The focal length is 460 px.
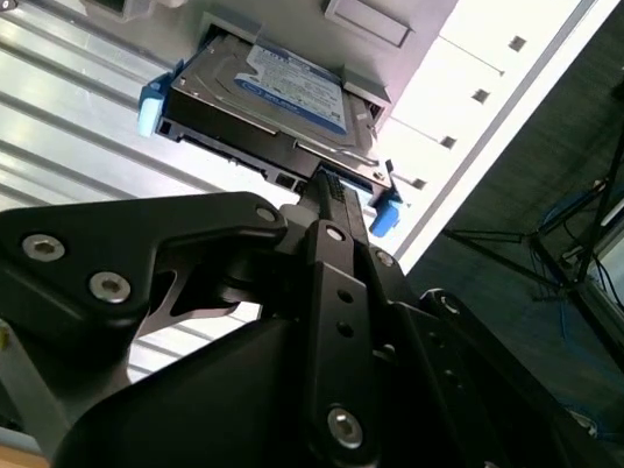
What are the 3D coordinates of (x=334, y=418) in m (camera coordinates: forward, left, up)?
(0.067, -0.003, -0.027)

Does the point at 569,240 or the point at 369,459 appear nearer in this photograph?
the point at 369,459

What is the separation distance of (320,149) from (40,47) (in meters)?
0.248

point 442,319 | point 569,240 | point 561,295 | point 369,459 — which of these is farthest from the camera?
point 569,240

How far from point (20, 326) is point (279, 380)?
44 mm

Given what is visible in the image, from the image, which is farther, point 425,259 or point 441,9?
point 425,259

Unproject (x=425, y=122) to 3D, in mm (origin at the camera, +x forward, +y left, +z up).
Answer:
(345, -84, 83)

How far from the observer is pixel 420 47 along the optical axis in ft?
1.008

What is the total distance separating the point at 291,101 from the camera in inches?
8.77

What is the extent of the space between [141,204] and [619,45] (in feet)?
4.253

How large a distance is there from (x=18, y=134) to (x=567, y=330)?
1635 millimetres

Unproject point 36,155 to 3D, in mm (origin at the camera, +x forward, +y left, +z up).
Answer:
(358, 220, 63)

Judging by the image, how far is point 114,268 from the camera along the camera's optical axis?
7.9 centimetres

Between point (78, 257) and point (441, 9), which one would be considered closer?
point (78, 257)

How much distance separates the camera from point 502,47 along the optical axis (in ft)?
1.039

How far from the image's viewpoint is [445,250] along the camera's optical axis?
4.499 ft

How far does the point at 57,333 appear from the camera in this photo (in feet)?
0.233

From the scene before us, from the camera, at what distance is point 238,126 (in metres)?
0.187

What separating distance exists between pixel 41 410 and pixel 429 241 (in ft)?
1.184

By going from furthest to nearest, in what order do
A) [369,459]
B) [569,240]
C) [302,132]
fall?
1. [569,240]
2. [302,132]
3. [369,459]

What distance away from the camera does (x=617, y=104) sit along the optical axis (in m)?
1.141

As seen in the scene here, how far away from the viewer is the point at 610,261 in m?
1.257

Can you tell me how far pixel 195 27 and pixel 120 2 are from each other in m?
0.051
